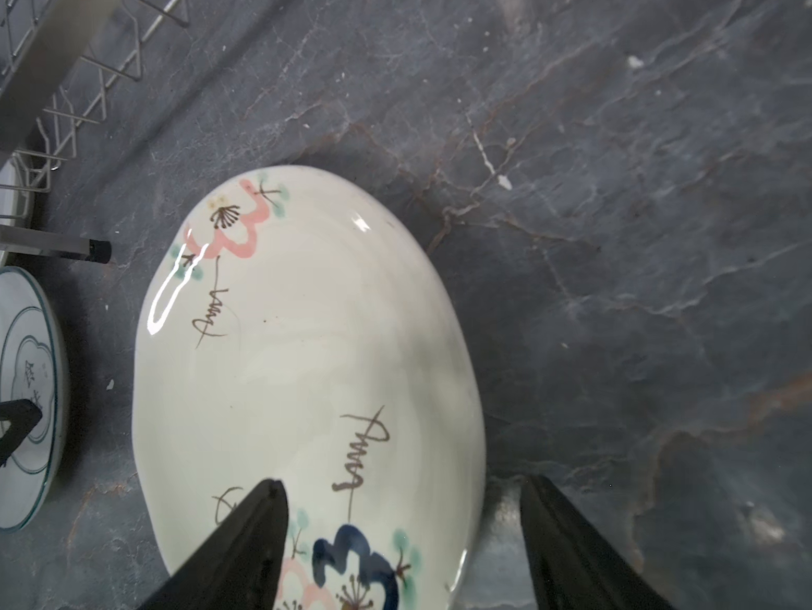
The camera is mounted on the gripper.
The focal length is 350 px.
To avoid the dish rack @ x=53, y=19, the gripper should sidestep right.
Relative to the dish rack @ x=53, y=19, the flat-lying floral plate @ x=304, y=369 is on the right in the image.
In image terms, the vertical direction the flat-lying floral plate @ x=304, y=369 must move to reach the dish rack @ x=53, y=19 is up.
